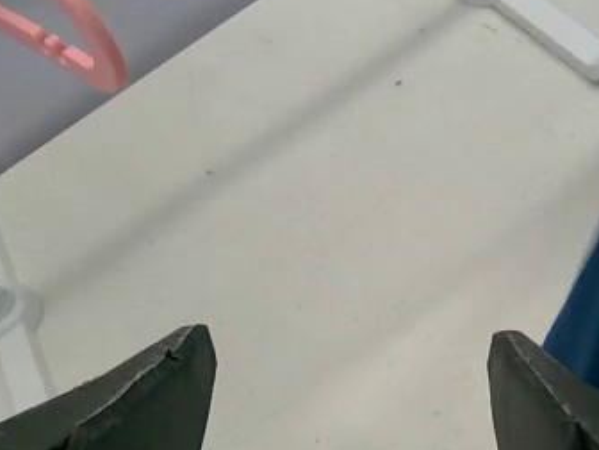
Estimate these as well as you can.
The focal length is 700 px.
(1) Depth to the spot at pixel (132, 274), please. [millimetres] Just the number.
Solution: 667
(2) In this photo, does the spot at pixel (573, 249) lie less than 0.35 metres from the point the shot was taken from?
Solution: no
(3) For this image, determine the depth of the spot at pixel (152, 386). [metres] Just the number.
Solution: 0.114
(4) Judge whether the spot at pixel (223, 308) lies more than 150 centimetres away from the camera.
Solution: no
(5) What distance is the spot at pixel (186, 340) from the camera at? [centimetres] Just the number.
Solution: 13.5
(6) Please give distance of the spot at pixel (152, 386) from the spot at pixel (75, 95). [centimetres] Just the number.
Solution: 72.3
